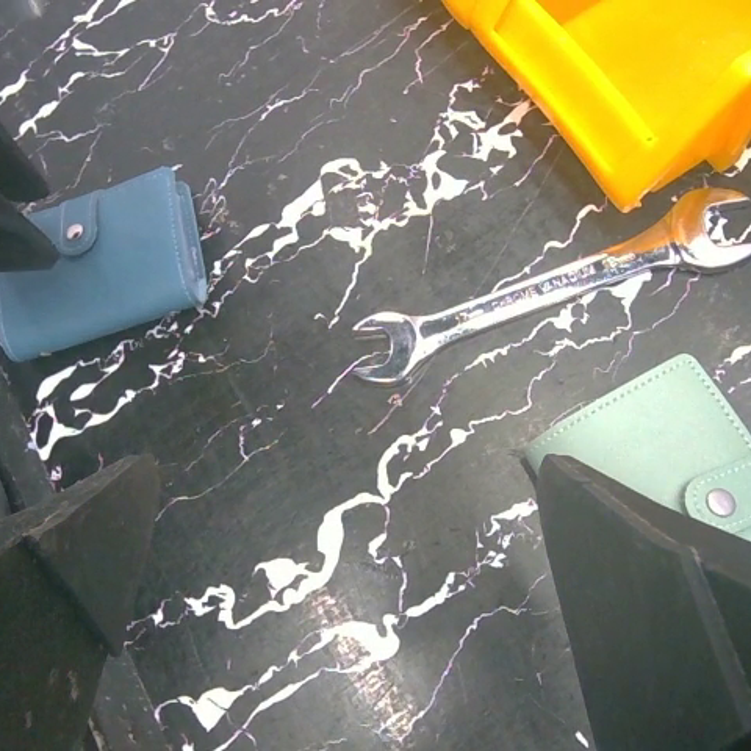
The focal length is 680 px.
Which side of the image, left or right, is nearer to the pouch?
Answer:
right
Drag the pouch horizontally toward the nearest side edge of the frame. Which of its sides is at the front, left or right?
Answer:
right
